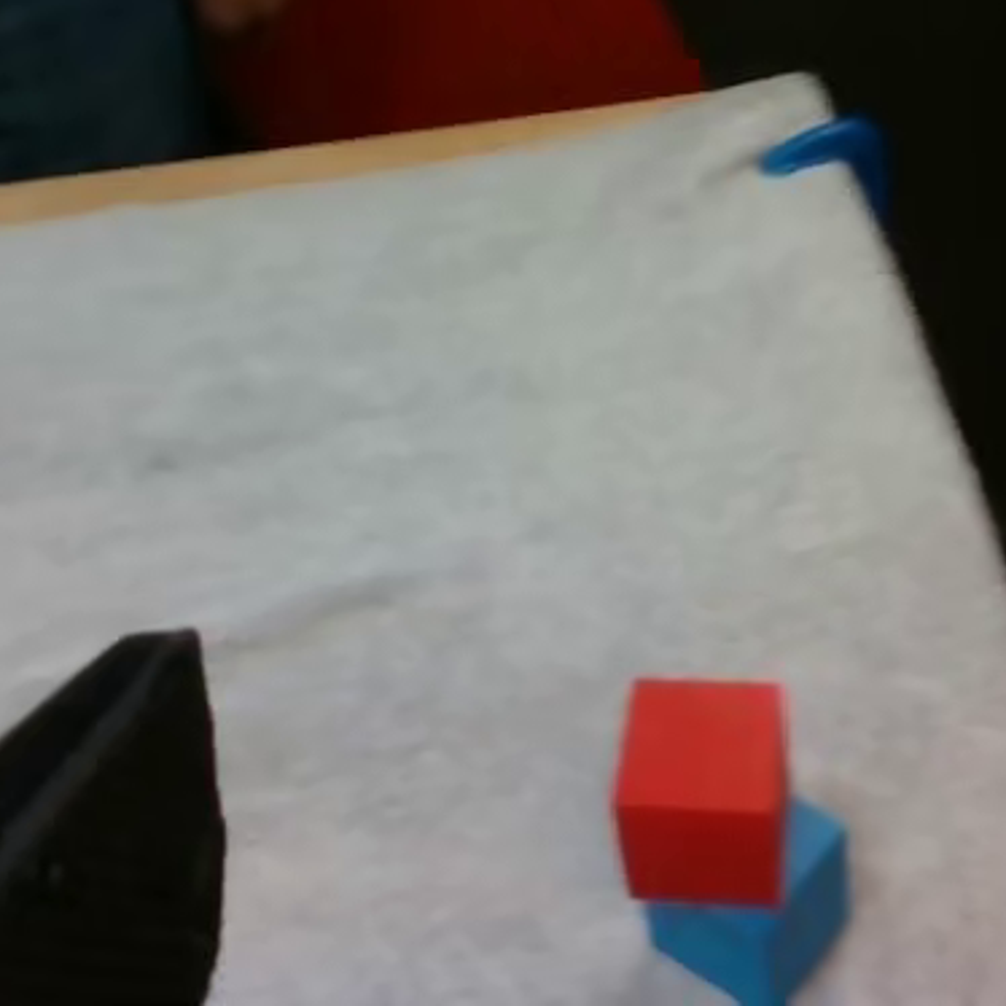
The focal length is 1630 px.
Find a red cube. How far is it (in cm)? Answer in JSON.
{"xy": [703, 770], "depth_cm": 39.8}
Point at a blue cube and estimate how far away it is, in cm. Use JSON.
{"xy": [757, 953], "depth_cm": 41.0}
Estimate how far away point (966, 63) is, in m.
1.122
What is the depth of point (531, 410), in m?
0.634
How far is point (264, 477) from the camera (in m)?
0.620
